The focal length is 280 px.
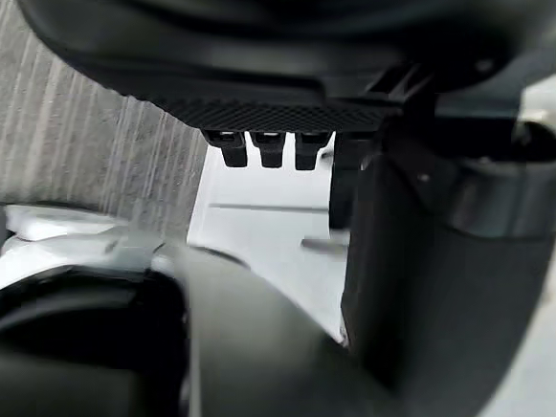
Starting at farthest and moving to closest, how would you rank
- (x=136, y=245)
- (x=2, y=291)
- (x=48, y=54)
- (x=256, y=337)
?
(x=48, y=54) > (x=136, y=245) > (x=2, y=291) > (x=256, y=337)

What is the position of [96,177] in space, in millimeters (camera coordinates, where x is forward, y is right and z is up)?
(567, -344, 59)

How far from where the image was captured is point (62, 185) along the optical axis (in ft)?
1.78

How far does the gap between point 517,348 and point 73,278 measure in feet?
0.38

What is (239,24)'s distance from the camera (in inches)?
1.70

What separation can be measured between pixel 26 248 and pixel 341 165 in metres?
0.12

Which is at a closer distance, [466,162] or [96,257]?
[466,162]

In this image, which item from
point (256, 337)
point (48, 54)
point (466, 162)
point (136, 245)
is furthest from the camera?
point (48, 54)

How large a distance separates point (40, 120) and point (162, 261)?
0.60 m

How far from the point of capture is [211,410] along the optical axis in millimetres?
47

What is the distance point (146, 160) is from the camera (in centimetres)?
60.7

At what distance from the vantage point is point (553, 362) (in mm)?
136

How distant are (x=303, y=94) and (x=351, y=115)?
0.02 m

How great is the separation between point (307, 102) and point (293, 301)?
5.0 cm

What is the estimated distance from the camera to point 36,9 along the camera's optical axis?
44 mm

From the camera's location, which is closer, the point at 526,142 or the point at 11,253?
the point at 526,142

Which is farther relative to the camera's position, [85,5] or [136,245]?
[136,245]

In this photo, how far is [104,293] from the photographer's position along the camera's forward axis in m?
0.09

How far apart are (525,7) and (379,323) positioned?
0.185ft

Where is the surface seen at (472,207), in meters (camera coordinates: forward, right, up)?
(0.041, 0.029, 0.000)

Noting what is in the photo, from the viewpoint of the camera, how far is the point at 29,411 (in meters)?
0.04

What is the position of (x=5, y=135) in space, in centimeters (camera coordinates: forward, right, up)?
(50.5, -45.8, 12.3)

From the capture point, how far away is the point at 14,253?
0.10 meters
